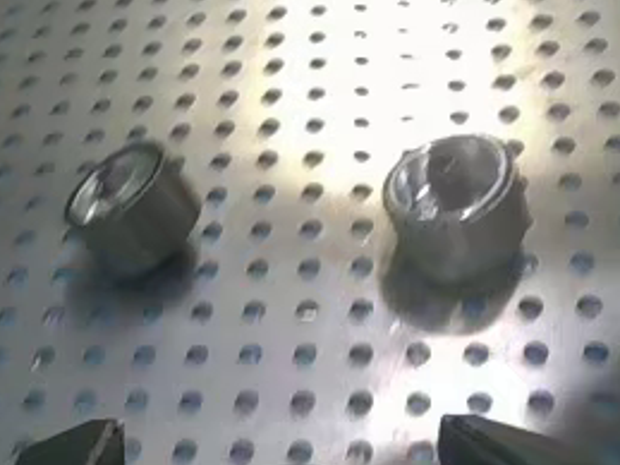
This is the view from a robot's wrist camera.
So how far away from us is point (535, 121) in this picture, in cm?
30.7 centimeters

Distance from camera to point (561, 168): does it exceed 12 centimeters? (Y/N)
Y

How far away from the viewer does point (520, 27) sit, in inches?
13.2 inches

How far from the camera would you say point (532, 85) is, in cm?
31.6 centimeters

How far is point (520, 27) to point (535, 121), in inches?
1.7 inches

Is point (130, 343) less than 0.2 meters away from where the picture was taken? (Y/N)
N

